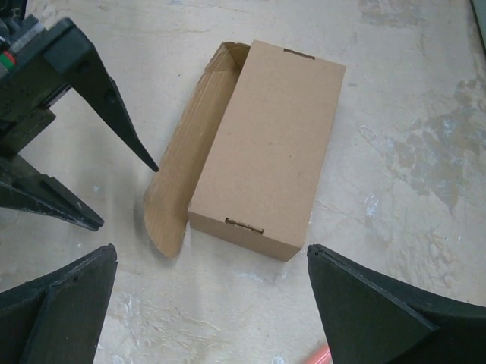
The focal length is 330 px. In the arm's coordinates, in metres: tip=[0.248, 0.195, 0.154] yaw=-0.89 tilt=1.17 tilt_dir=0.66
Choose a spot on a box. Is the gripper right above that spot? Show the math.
Box: at (242, 159)
Spot straight below the gripper: (208, 275)
Gap right in the image ≈ 0.028 m
Gap up in the image ≈ 0.087 m
Image right, in the arm's axes = (cos(yaw), sin(yaw)) = (cos(-0.89), sin(-0.89)) = (0.629, -0.777)
Image up, in the arm's axes = (-sin(yaw), cos(yaw)) = (0.777, 0.629)
Move = gap right × image right + gap up × image up = 0.028 × (0.629, -0.777) + 0.087 × (0.777, 0.629) = (0.085, 0.033) m
New position = tip + move = (0.248, 0.195) + (0.085, 0.033) = (0.333, 0.228) m
Distance to move = √(0.085² + 0.033²) = 0.091 m
Lined up (within 0.02 m)? 0.091 ≥ 0.02, so no
